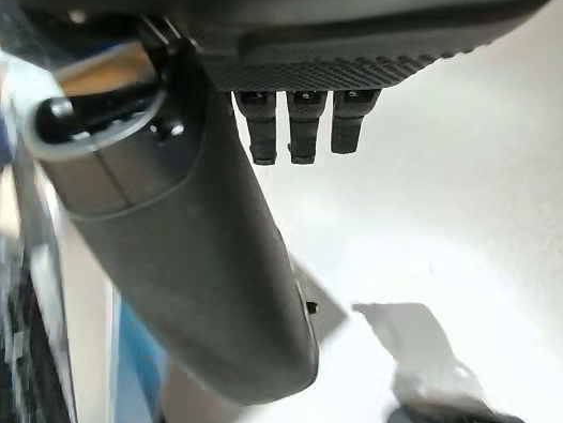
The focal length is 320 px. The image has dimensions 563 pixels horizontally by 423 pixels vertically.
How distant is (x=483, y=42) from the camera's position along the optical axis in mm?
57

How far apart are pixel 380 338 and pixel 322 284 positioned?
0.476 ft

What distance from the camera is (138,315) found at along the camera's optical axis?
0.07 meters

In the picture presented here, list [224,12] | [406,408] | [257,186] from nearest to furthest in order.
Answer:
1. [224,12]
2. [257,186]
3. [406,408]

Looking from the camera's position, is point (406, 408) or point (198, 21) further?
point (406, 408)

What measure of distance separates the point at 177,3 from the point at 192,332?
63mm

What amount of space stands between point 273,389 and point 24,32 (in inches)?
3.78

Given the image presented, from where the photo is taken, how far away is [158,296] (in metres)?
0.07

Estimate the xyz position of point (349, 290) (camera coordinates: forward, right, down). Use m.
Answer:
(0.650, 0.135, 0.159)

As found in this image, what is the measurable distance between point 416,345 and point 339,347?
5.42 inches

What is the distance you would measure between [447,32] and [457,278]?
0.64m

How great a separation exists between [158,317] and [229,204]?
0.102 ft

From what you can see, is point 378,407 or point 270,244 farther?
point 378,407

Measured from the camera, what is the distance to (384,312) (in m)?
0.62

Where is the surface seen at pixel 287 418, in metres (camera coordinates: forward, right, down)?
(0.610, 0.010, 0.390)

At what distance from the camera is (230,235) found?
6.3 centimetres

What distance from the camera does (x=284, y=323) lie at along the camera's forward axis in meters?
0.08

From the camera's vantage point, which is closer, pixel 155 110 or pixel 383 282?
pixel 155 110

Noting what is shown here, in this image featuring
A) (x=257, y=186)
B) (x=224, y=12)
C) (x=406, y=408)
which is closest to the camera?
(x=224, y=12)

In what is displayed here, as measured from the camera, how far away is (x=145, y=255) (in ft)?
0.19

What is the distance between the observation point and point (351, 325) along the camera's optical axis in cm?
62.9

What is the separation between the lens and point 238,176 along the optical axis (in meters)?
0.06

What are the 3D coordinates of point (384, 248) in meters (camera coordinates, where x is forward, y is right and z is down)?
(0.649, 0.204, 0.075)
